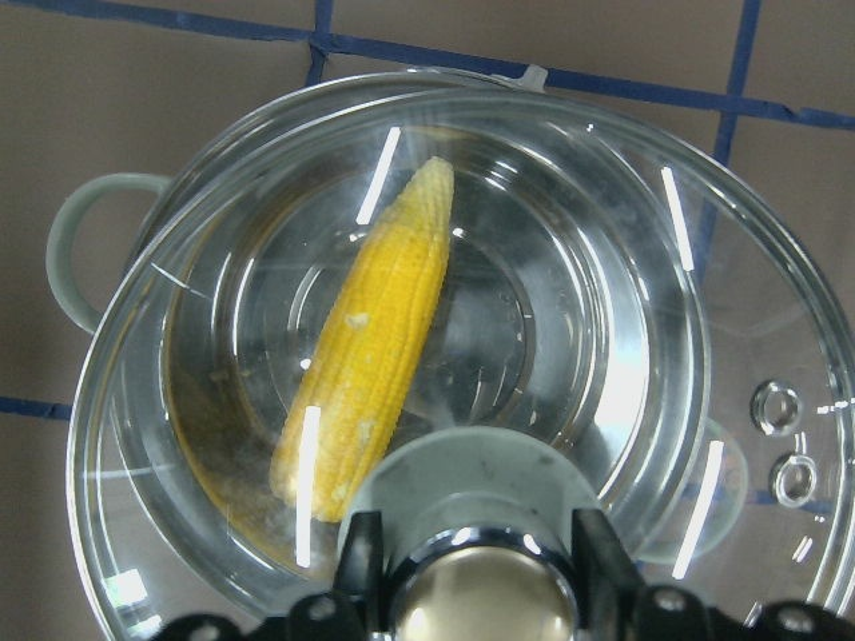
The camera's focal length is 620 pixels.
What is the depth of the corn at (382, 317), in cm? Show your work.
Physical size ≈ 16.5 cm
Endpoints: (308, 504), (445, 162)
Apparent size = √((445 − 308)² + (504 − 162)²) = 368 px
Depth = focal length × physical size / apparent size = 620 × 16.5 / 368 = 27.8 cm
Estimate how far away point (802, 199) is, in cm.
36.8
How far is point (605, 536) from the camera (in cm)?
14.0
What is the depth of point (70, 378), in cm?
37.6
